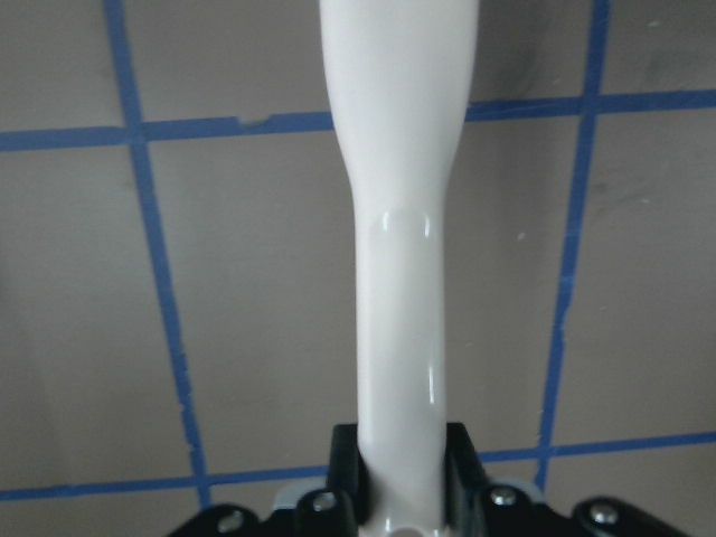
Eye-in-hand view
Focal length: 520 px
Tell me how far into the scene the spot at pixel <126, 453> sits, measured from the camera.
35.3 centimetres

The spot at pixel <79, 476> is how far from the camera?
35.8 centimetres

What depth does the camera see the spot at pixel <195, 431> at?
34.9 centimetres

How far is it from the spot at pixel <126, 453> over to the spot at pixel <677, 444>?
39.2 centimetres

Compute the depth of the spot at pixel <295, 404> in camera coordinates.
34.6 centimetres

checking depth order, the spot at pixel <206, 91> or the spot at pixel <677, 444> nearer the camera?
The spot at pixel <206, 91>

